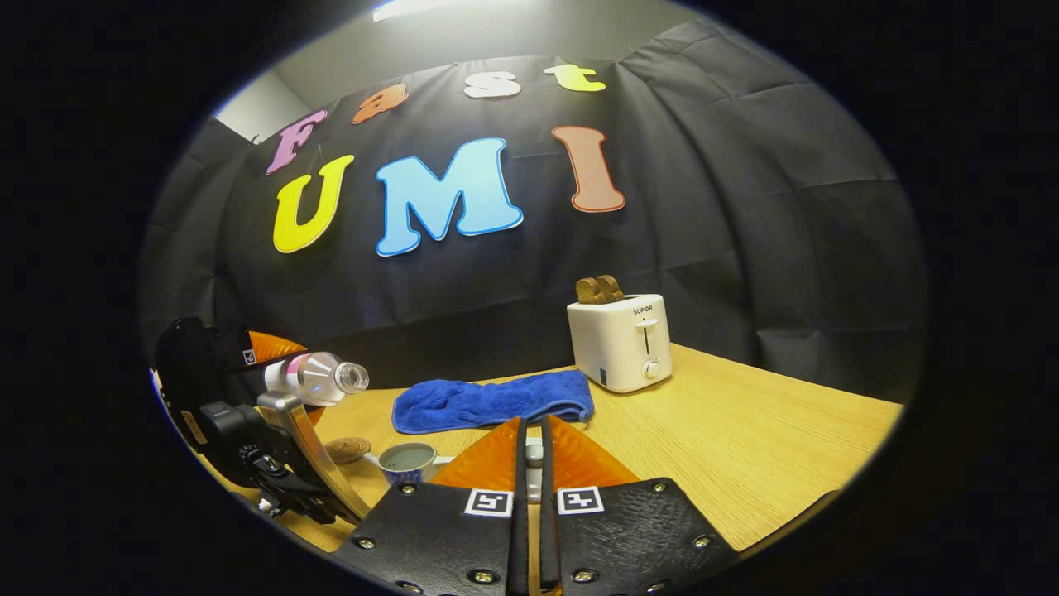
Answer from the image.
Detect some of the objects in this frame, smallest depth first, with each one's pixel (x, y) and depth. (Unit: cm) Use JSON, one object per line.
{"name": "cup", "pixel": [414, 463], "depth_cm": 18.5}
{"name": "brown oval object", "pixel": [347, 449], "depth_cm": 25.4}
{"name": "white toaster", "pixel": [624, 345], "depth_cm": 37.2}
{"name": "blue towel", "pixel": [432, 406], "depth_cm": 40.0}
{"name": "brown oval object", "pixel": [608, 285], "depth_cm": 46.6}
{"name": "brown oval object", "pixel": [588, 290], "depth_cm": 47.8}
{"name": "blue letter M", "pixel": [474, 173], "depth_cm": 59.3}

